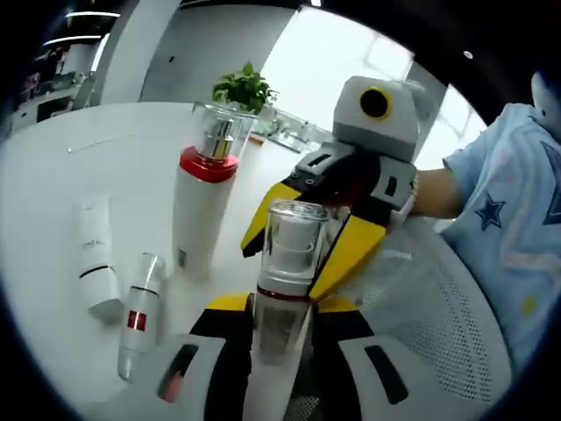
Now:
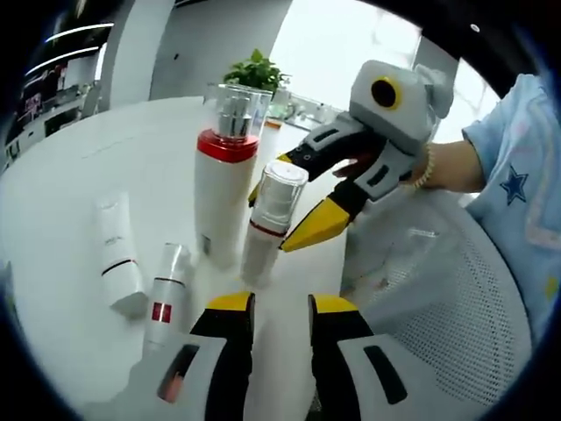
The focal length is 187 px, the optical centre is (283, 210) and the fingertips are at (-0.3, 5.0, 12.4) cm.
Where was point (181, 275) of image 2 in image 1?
[156, 286]
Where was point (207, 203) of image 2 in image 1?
[185, 219]
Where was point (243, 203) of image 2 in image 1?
[220, 222]
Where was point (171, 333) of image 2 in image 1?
[146, 341]
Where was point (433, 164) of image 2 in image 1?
[417, 188]
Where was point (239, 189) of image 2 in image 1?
[217, 208]
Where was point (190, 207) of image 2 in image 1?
[169, 218]
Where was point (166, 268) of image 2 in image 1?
[142, 278]
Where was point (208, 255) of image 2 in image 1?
[183, 268]
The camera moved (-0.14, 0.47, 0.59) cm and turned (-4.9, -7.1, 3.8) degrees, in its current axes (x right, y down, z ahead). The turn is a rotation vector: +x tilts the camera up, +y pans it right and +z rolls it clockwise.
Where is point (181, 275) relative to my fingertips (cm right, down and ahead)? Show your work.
Same point in image 1: (156, 286)
Lens distortion: too large to triangulate
Estimated depth ≈ 13.3 cm
Right of the camera ≈ -8.6 cm
Down from the camera ≈ 5.5 cm
From the fingertips = (right, down, depth) - fingertips = (-8.6, 5.5, 13.3) - (-0.3, 5.0, 12.4) = (-8.3, 0.5, 0.9) cm
Between the fingers? no
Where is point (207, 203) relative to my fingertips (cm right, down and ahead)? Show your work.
Same point in image 1: (185, 219)
Lens distortion: small
With the camera's turn undone = (185, 219) rotated by (4.9, 7.1, -3.8) degrees = (213, 208)
Parallax in x = 213 - 207 = 6 px, too small to triangulate
Estimated depth ≈ 13.2 cm
Right of the camera ≈ -5.8 cm
Down from the camera ≈ -0.5 cm
From the fingertips = (right, down, depth) - fingertips = (-5.8, -0.5, 13.2) - (-0.3, 5.0, 12.4) = (-5.5, -5.5, 0.8) cm
Between the fingers? no
